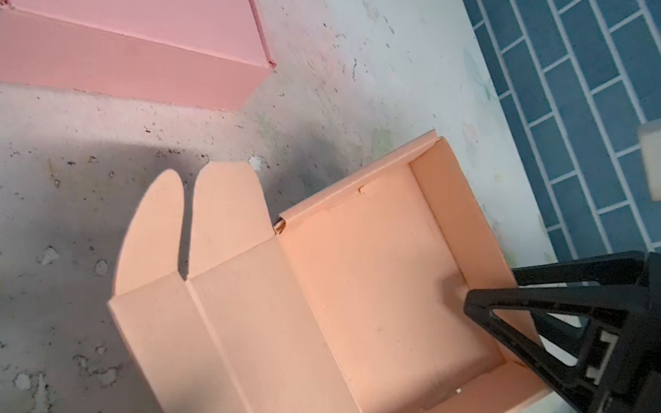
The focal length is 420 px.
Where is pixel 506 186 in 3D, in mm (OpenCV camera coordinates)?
(230, -18, 646)

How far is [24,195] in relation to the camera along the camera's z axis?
0.548 feet

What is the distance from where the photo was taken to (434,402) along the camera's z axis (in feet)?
0.906

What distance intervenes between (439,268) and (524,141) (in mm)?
575

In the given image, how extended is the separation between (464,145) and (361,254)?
1.139 ft

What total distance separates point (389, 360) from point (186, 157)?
0.571 feet

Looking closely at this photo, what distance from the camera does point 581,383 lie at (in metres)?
0.237

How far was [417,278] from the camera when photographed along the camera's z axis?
11.21 inches

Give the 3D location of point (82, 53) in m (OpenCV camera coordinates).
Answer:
(-0.115, -0.066, 0.187)

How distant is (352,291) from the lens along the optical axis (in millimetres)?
274

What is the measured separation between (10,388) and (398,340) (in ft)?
0.714

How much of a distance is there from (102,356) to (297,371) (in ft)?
0.295

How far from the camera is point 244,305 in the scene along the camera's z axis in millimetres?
178

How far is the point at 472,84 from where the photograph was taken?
2.276 ft

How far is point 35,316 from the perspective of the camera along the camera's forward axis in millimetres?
152

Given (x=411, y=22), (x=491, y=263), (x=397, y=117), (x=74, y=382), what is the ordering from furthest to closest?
1. (x=411, y=22)
2. (x=397, y=117)
3. (x=491, y=263)
4. (x=74, y=382)

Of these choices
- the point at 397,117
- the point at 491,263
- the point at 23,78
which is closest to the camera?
the point at 23,78

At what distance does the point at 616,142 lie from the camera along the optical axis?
2.371 ft

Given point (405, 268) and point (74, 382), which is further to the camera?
point (405, 268)

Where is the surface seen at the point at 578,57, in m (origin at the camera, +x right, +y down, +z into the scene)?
(0.356, -0.198, 0.760)

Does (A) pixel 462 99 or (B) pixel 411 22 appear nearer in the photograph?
(B) pixel 411 22

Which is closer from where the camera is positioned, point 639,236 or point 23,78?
point 23,78

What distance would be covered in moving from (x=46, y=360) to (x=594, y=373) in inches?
10.31
